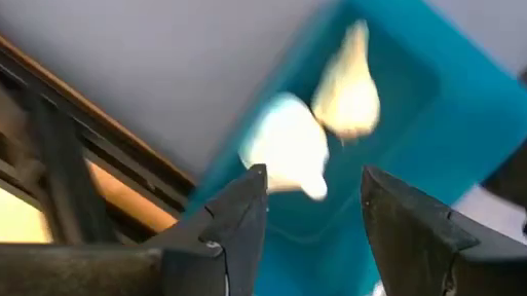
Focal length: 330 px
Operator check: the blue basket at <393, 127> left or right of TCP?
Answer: Hmm, right.
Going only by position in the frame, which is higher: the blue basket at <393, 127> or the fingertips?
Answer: In the frame, the blue basket at <393, 127> appears higher than the fingertips.
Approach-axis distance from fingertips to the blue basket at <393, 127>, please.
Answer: Around 13.2 centimetres forward.
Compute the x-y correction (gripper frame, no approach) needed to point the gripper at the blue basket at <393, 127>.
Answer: The gripper should go 7.8 centimetres right and 3.3 centimetres down.
